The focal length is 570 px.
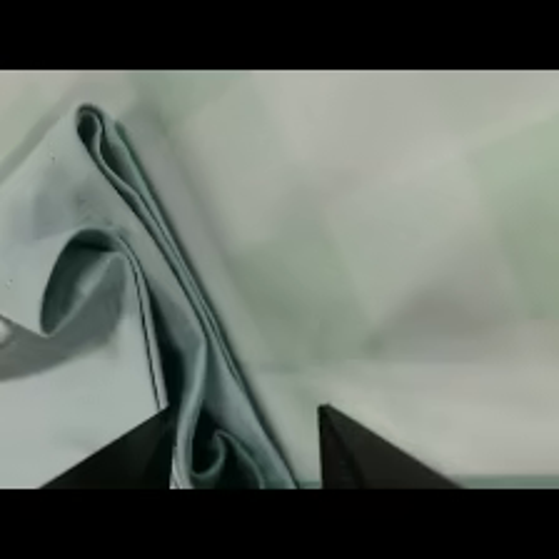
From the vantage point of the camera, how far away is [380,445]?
15.7cm
